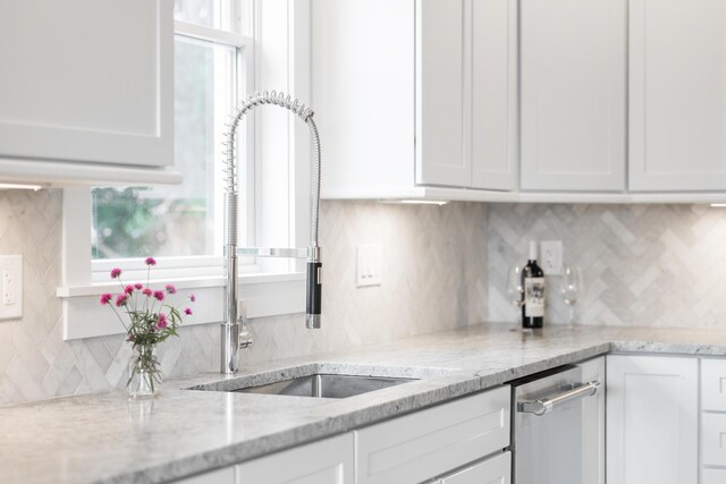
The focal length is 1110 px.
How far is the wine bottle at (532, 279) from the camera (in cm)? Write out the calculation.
Opposite edges: (531, 241), (533, 329)
True span ≈ 31.2 cm
Span in pixels = √((533 - 531)² + (329 - 241)²) = 88 px
Distance = focal length × true span / span in pixels = 1110 × 31.2 / 88 = 393.5 cm
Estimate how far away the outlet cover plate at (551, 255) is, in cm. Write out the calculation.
Opposite edges: (551, 240), (551, 275)
True span ≈ 13.0 cm
Span in pixels = 275 - 240 = 35 px
Distance = focal length × true span / span in pixels = 1110 × 13.0 / 35 = 412.3 cm
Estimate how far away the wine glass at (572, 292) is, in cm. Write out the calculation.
Opposite edges: (576, 267), (570, 325)
True span ≈ 20.7 cm
Span in pixels = √((576 - 570)² + (325 - 267)²) = 58 px
Distance = focal length × true span / span in pixels = 1110 × 20.7 / 58 = 396.2 cm
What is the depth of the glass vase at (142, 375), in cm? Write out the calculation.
Opposite edges: (144, 346), (144, 397)
True span ≈ 10.2 cm
Span in pixels = 397 - 346 = 51 px
Distance = focal length × true span / span in pixels = 1110 × 10.2 / 51 = 222.0 cm
